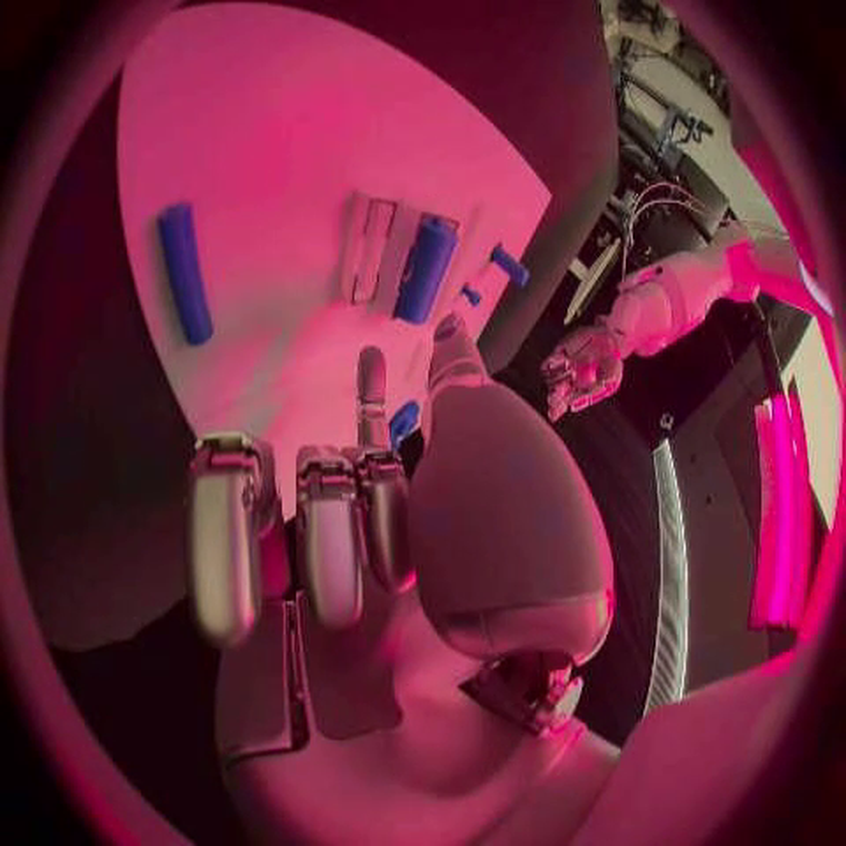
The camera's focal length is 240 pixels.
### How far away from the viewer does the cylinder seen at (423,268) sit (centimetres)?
Roughly 14.1 centimetres.

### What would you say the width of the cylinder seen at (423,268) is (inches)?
Roughly 1.0 inches.

